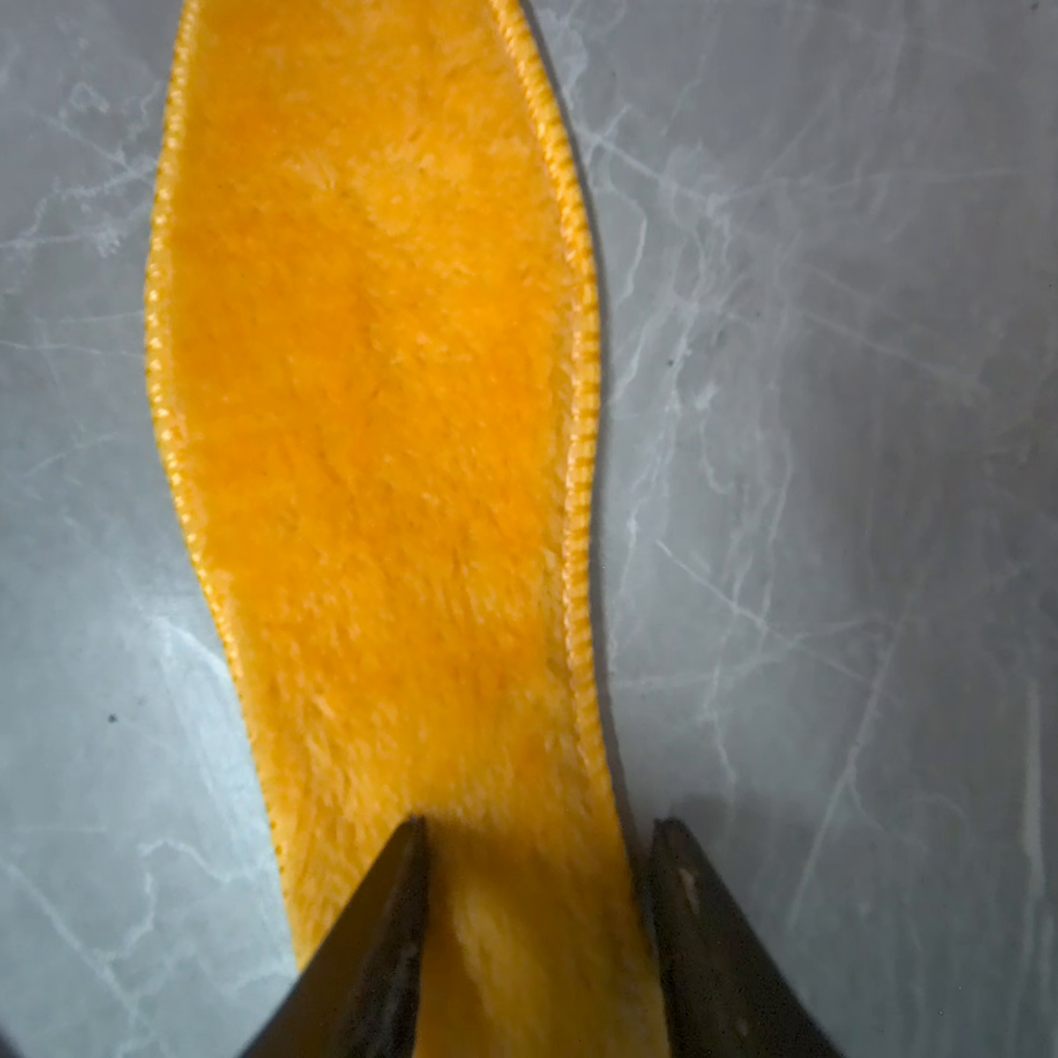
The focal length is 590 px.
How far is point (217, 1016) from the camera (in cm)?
10.0
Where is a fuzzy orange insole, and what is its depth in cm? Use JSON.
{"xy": [375, 324], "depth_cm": 10.6}
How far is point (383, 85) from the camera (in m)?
0.109
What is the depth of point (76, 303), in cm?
11.0
